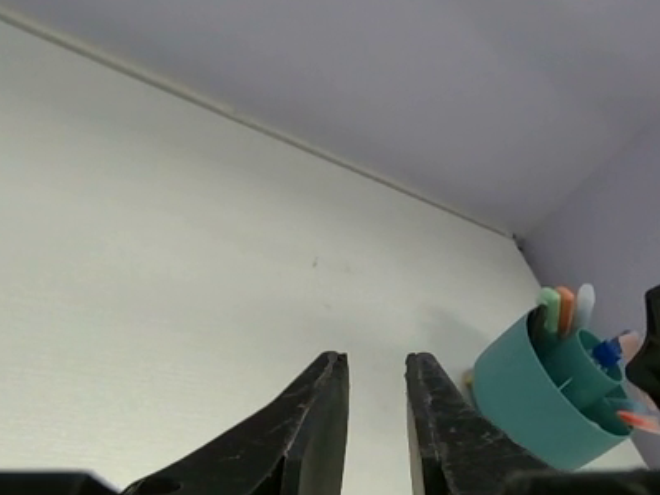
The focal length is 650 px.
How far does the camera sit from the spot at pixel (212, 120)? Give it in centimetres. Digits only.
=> 68.1
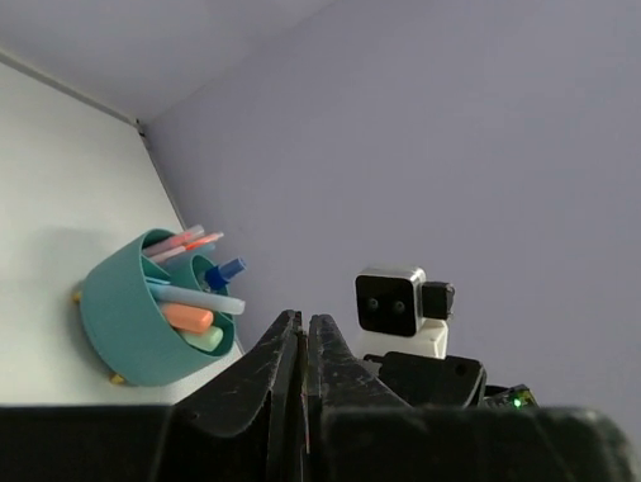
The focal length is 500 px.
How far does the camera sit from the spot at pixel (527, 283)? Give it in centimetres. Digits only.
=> 71.6
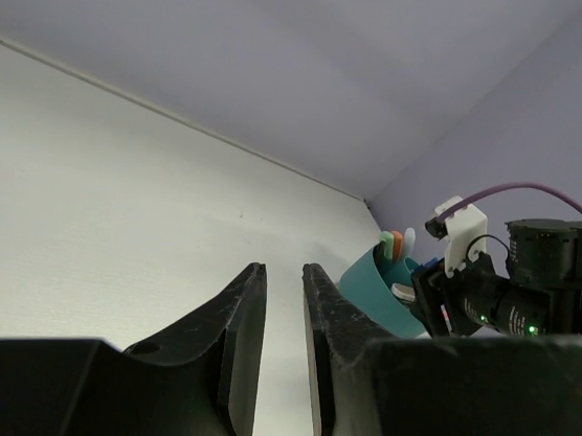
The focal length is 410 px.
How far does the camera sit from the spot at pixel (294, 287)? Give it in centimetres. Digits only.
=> 58.8
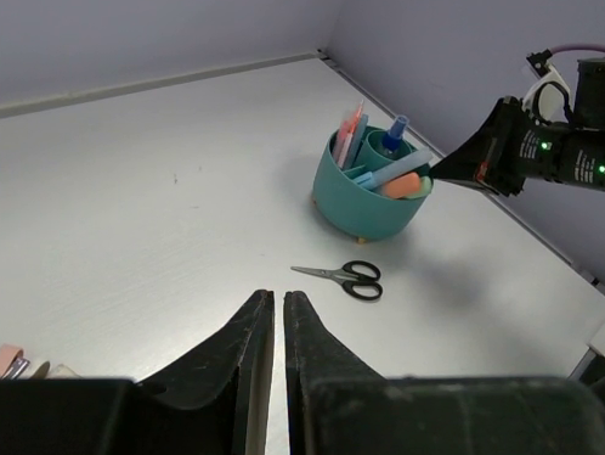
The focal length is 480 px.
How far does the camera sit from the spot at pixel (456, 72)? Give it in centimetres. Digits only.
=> 85.0
